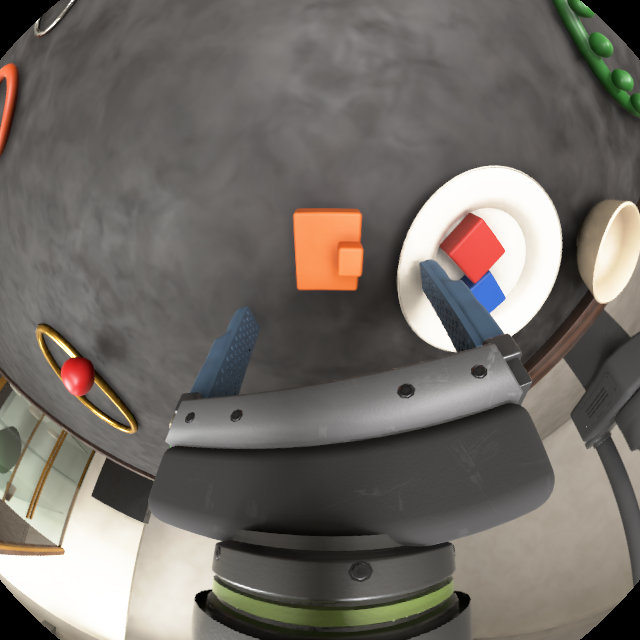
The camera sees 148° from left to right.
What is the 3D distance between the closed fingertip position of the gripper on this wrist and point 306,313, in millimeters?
45

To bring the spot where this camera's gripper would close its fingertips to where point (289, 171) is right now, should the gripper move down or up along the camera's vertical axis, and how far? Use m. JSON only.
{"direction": "up", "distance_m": 0.076}

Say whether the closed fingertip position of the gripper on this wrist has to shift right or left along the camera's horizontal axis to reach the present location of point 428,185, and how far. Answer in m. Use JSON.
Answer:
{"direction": "right", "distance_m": 0.061}

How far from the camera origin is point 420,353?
217 millimetres

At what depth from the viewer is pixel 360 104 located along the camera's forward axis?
105 millimetres

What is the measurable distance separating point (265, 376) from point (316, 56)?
0.869 feet

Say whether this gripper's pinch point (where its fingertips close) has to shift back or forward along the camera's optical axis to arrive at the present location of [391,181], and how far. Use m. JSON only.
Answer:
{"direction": "back", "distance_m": 0.021}

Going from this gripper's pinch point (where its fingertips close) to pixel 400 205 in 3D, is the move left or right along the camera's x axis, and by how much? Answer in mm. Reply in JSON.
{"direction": "right", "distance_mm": 43}

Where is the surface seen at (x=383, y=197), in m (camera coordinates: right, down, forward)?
(0.040, -0.077, 0.140)

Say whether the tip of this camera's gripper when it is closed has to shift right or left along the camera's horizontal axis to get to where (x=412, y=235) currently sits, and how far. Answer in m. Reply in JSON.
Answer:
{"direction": "right", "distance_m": 0.046}

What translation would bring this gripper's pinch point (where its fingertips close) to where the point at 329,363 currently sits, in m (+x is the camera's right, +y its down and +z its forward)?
(0.000, 0.054, 0.072)

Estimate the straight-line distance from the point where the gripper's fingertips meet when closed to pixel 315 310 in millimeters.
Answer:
41

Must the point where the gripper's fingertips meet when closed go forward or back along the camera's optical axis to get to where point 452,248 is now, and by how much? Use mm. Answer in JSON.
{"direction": "back", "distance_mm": 18}

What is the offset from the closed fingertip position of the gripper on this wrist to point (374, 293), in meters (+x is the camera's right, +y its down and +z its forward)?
(0.032, -0.005, 0.028)

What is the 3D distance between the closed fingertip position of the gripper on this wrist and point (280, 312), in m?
0.057

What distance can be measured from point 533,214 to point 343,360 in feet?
0.656

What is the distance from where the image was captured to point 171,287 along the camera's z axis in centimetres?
18.1

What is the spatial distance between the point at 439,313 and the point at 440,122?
119mm

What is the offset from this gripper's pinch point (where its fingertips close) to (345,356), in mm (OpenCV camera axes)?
(14, 47, 67)

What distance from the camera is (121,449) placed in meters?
0.489
